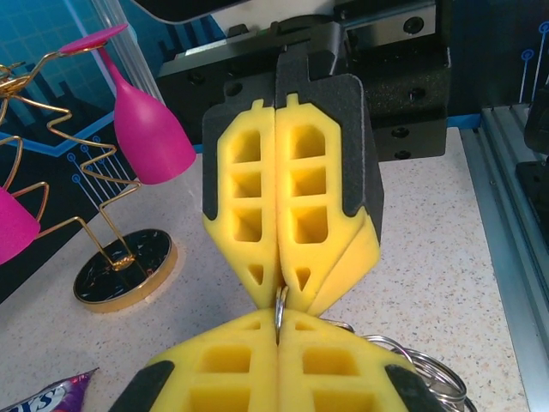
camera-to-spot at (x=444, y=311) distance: 329 mm
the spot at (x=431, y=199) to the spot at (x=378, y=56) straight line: 396 mm
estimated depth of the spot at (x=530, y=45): 551 mm
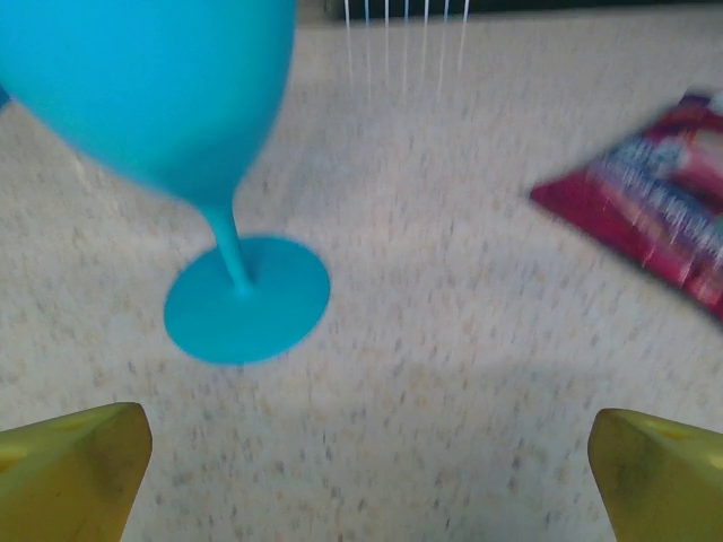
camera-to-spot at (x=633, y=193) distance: 194 mm
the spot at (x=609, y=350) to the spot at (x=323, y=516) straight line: 124 mm
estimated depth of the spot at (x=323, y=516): 139 mm
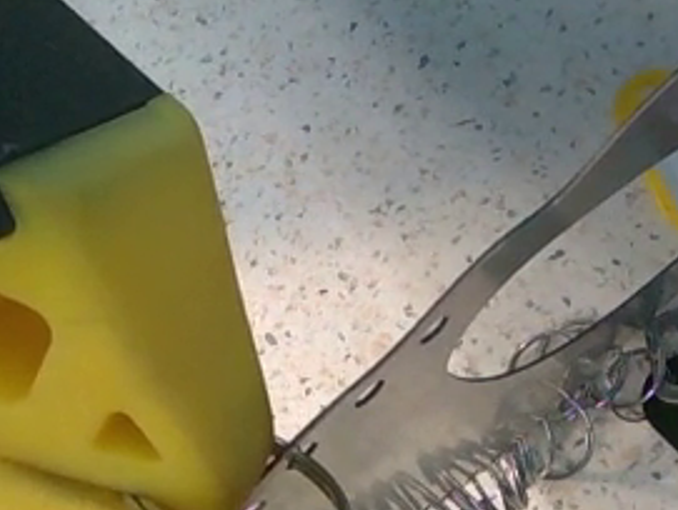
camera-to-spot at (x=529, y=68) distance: 277 mm
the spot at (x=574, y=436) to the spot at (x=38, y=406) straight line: 179 mm
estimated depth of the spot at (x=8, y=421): 80 mm
